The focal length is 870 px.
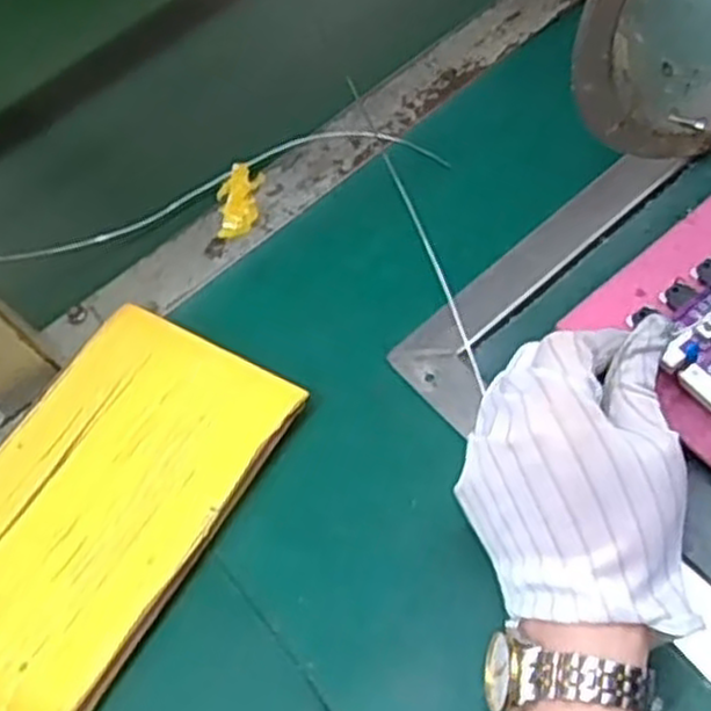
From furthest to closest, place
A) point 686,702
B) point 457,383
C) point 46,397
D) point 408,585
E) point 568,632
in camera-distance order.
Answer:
point 46,397 > point 457,383 > point 408,585 > point 686,702 > point 568,632

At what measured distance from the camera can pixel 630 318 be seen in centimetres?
43.4

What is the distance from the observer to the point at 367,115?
1.864 feet

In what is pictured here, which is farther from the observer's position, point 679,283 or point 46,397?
point 46,397

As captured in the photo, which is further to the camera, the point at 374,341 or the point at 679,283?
the point at 374,341

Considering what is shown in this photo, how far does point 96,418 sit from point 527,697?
279 millimetres

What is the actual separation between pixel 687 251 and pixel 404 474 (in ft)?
0.62

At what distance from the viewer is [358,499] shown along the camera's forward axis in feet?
1.44

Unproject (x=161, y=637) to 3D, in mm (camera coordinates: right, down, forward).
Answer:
(-88, 129, 425)

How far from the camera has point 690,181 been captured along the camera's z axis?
48.2 cm

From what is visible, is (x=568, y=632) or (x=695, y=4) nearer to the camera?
(x=568, y=632)

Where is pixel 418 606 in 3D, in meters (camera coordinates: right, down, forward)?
(0.029, 0.112, 0.400)

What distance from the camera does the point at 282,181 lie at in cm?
55.8

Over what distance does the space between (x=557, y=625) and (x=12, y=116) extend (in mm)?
582

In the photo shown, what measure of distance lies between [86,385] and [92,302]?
0.07m

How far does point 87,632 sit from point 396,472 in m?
0.16

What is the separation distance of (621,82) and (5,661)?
0.41 metres

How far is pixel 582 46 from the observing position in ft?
1.24

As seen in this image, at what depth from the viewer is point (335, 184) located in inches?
21.55

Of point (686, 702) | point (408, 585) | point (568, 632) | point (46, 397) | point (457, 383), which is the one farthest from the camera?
point (46, 397)

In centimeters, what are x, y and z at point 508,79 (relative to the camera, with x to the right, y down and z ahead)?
(10.2, -18.5, 56.0)

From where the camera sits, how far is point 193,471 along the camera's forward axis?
1.475ft

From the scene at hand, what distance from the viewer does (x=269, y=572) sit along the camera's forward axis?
43.0 cm
